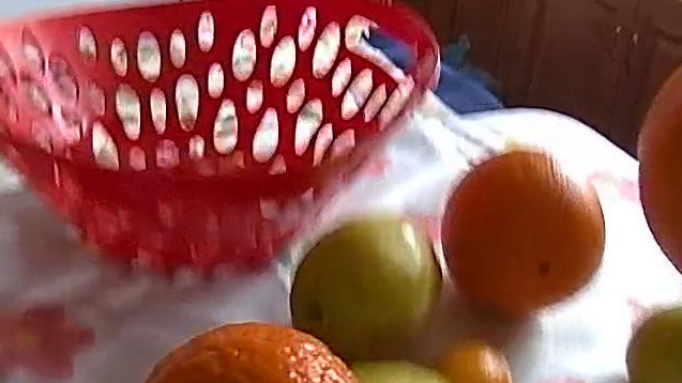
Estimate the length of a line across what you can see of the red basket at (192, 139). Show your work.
Actual size: about 16.9 cm
Opposite edges: (0, 155), (409, 116)
Size in pixels = sqrt((409 - 0)^2 + (155 - 116)^2) = 411 px
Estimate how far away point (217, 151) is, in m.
0.421
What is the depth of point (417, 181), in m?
0.403
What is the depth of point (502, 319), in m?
0.300
